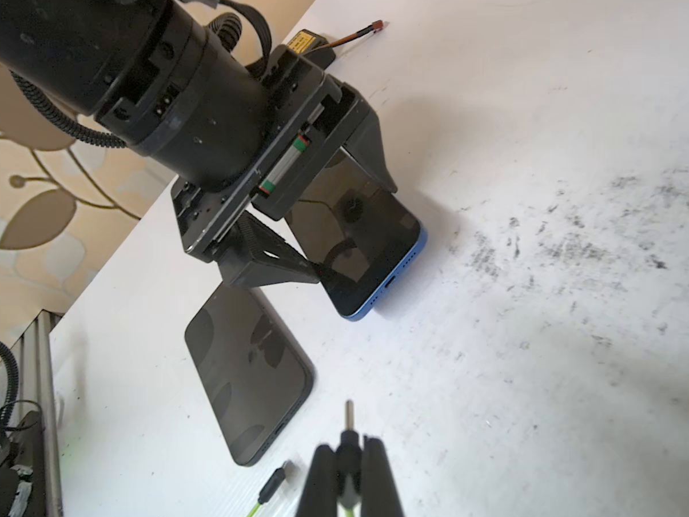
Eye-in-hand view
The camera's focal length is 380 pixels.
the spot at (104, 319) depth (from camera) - 466 millimetres
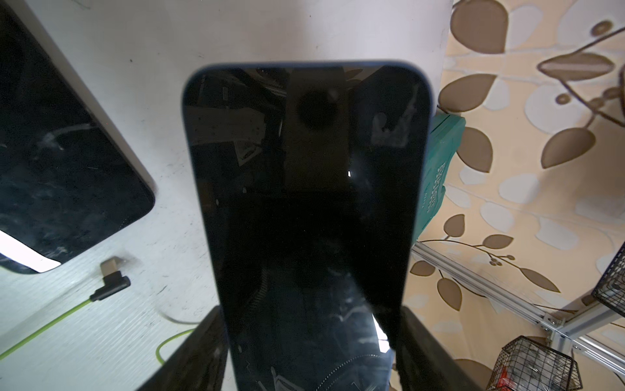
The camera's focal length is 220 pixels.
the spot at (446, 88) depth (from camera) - 448 millimetres
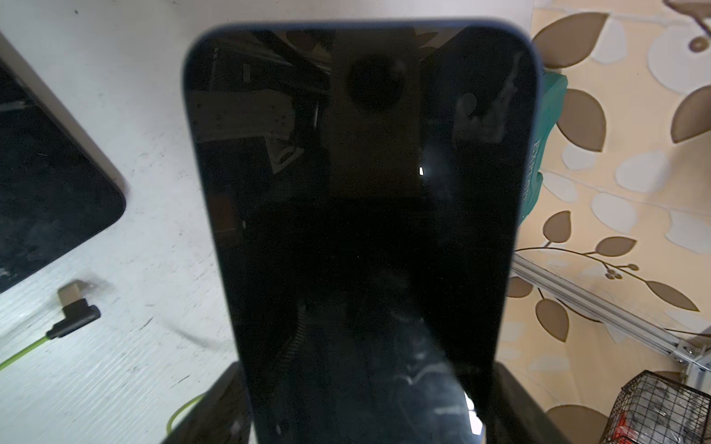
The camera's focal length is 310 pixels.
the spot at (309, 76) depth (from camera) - 67 millimetres
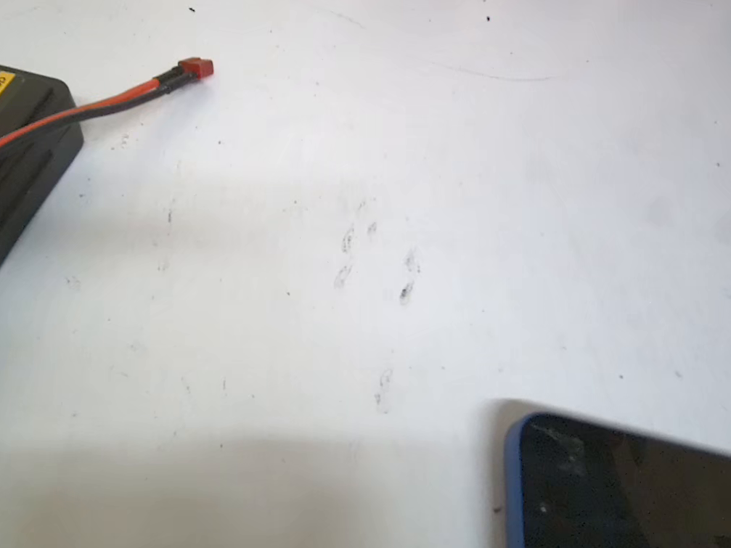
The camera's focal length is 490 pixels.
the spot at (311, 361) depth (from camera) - 165 millimetres
